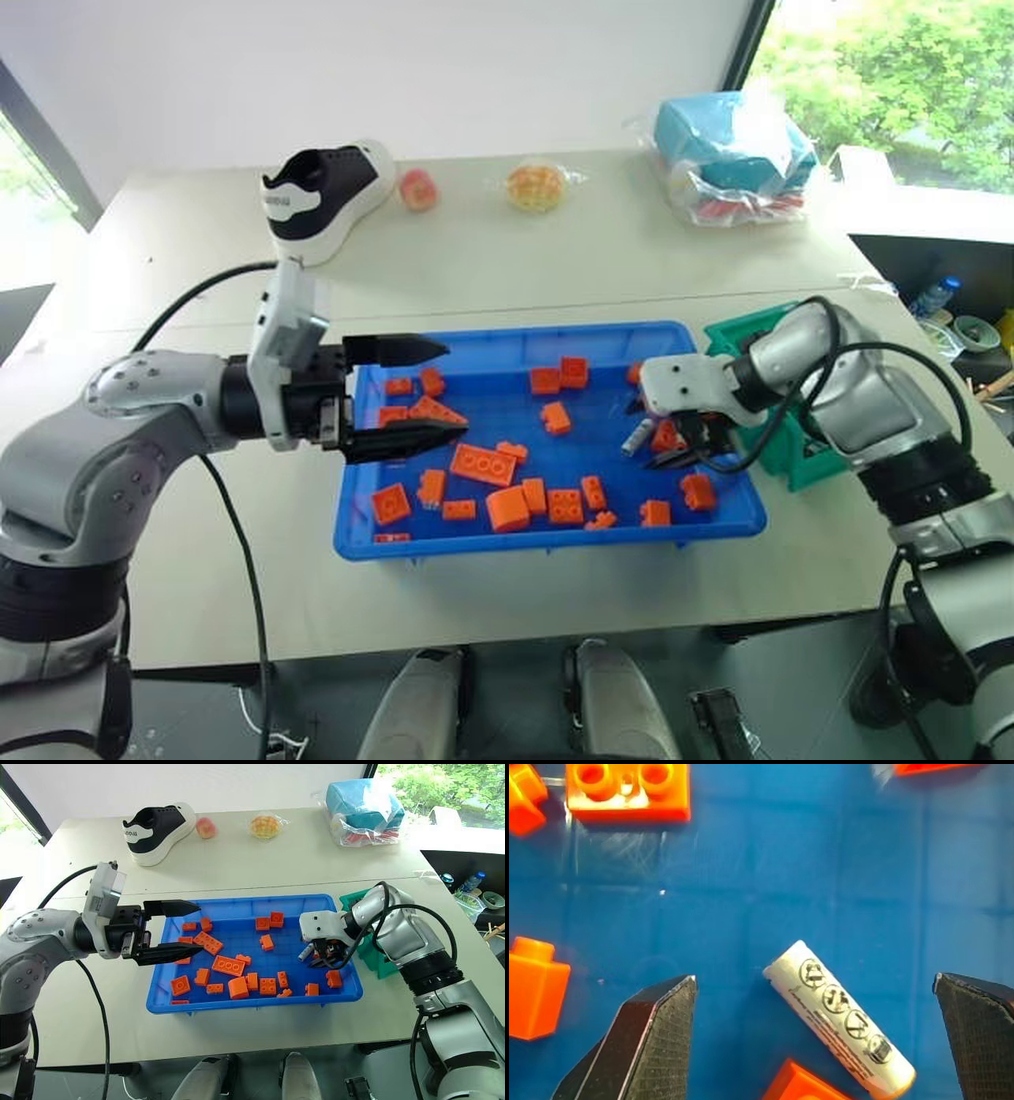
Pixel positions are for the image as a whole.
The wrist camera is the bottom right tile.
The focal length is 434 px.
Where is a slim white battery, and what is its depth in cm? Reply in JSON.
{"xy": [840, 1021], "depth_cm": 12.0}
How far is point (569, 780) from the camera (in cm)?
11.9
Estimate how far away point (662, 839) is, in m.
0.13
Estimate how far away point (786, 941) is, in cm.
13.5
